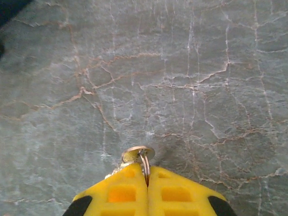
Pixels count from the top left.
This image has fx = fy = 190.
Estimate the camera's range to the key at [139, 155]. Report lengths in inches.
3.9 in.
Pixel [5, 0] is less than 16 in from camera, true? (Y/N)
Y.
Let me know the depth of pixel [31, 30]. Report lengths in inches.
7.4 in.
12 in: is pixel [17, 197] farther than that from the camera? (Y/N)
N.
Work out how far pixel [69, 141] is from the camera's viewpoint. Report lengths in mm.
150 mm.
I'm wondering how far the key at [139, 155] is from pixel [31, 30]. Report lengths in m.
0.175 m.
